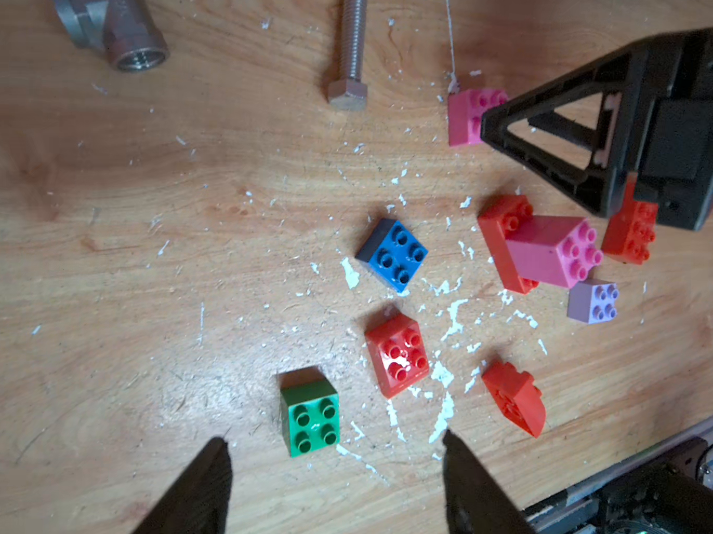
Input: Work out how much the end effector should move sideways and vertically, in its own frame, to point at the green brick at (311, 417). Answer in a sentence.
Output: The gripper should go 1.1 cm to the left and 8.2 cm down.
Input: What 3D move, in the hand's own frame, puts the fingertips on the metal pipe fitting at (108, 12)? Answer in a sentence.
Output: It's 9.1 cm to the left, 10.7 cm up and 10.8 cm forward in the gripper's frame.
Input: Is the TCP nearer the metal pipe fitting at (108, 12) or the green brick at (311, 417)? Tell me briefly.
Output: The closer one is the green brick.
